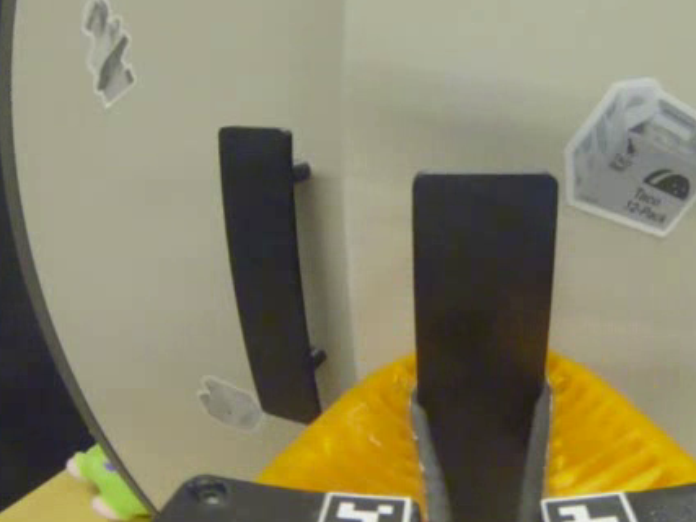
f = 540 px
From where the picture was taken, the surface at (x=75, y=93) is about 245 millimeters away.
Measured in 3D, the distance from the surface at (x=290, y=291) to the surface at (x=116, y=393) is 223 millimeters.
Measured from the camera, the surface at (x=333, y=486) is 85 millimeters away.
